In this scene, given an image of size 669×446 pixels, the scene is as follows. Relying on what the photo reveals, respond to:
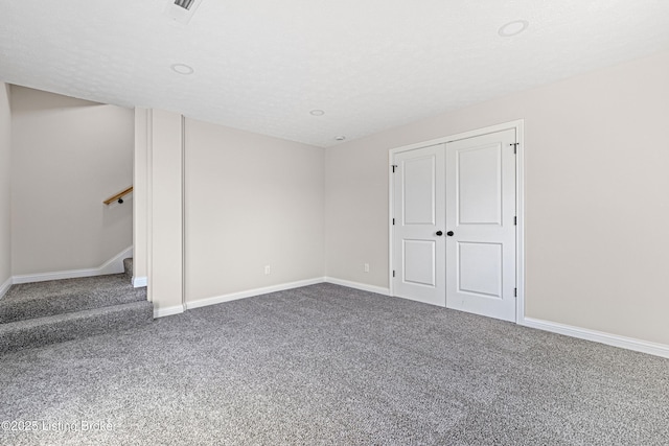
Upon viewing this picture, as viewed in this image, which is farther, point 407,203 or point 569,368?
point 407,203

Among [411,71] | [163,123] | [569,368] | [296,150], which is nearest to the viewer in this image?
[569,368]

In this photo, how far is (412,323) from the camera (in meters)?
3.16

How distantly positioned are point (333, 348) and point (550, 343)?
1874 millimetres

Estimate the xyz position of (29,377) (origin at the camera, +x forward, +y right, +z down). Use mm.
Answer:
(2074, -2078, 1055)

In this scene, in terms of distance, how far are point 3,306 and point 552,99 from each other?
212 inches

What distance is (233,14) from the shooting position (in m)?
1.92

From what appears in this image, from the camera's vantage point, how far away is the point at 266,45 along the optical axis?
2.25 m

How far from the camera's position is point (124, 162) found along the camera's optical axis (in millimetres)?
4398

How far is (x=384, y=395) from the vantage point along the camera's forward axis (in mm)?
1848

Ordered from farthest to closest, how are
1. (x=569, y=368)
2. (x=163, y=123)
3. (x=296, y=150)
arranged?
1. (x=296, y=150)
2. (x=163, y=123)
3. (x=569, y=368)

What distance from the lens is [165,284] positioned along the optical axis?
353 cm

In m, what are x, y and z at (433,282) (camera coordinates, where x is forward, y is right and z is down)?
(3.88, 1.26, 0.76)

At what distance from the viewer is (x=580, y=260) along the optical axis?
2750mm

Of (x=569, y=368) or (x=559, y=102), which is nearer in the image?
(x=569, y=368)

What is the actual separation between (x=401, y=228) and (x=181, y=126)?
309 cm

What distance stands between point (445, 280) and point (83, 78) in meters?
4.25

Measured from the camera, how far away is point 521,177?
3.10m

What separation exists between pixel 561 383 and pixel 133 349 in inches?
126

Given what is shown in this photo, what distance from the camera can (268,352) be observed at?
97.4 inches

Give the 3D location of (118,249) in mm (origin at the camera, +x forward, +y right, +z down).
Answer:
(4340, -3081, 373)

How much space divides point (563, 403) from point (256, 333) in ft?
7.74

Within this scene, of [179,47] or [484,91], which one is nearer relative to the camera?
[179,47]
